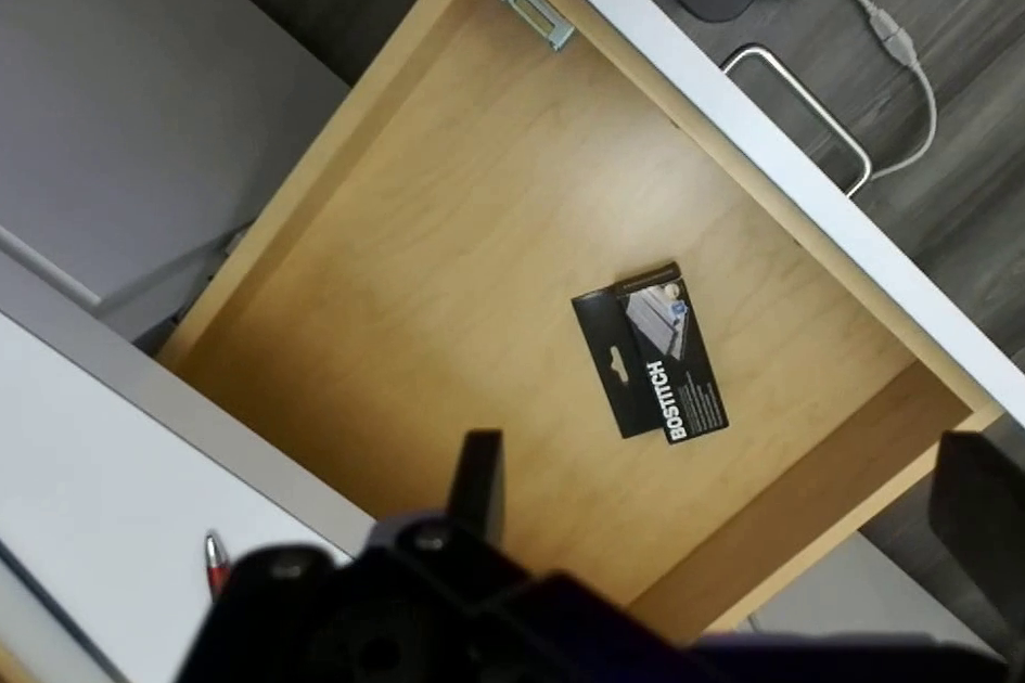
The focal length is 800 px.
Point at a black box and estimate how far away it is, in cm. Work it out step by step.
Pixel: (646, 352)
Edge pixels: (623, 280), (681, 441)
Span in the image = sqrt((681 - 623)**2 + (441 - 280)**2) = 171 px
Actual span ~ 11.5 cm
Distance from the camera = focal length * actual span / span in the image = 800 * 11.5 / 171 = 53.8 cm
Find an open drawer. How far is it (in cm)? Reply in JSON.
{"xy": [474, 237], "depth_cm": 50.3}
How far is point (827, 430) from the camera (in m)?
0.551
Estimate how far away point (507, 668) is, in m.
0.093
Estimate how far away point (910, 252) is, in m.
1.343
